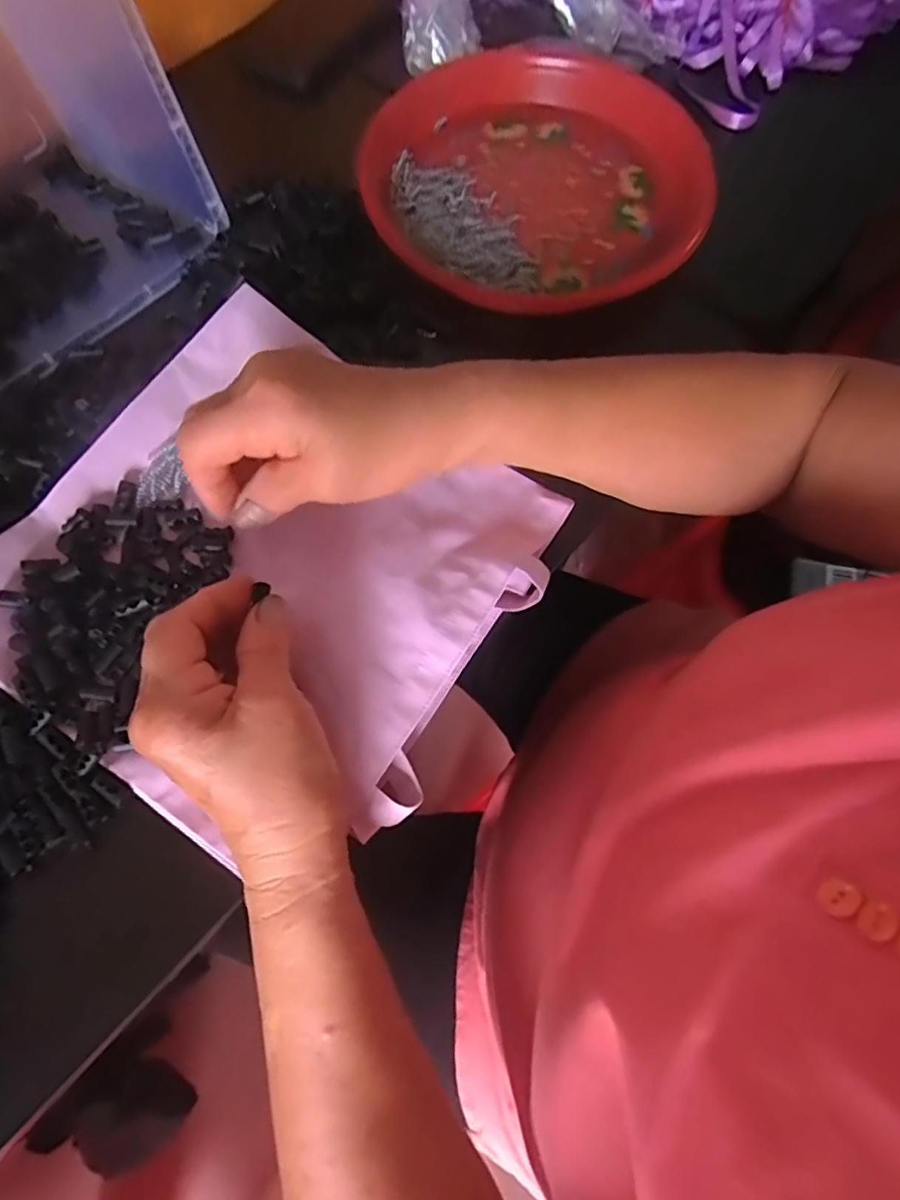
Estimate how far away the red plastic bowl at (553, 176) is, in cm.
42.8
